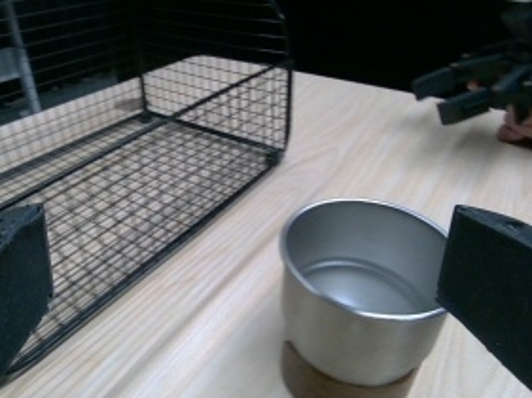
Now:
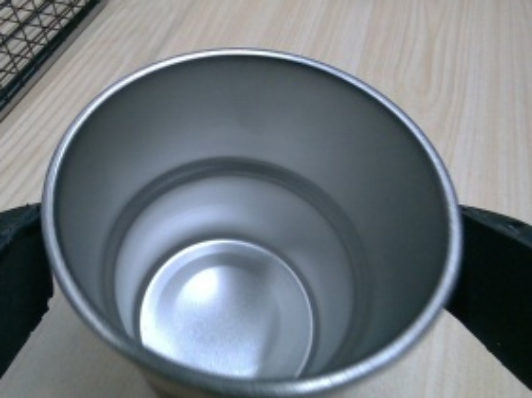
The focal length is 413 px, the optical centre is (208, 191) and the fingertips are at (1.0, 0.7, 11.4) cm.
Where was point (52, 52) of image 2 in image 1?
[238, 194]
